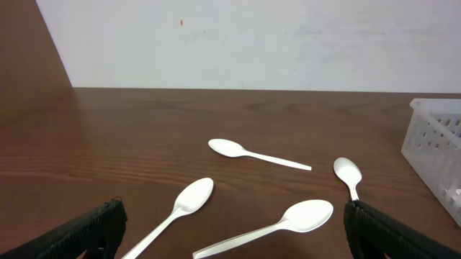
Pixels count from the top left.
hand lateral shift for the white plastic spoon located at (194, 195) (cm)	4.8 left
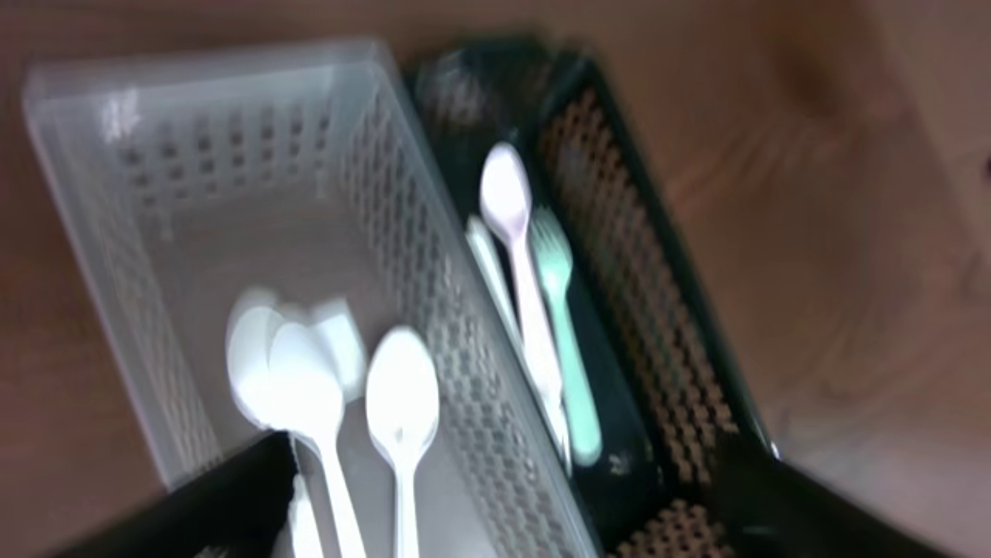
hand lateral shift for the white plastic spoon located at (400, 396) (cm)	5.1 left
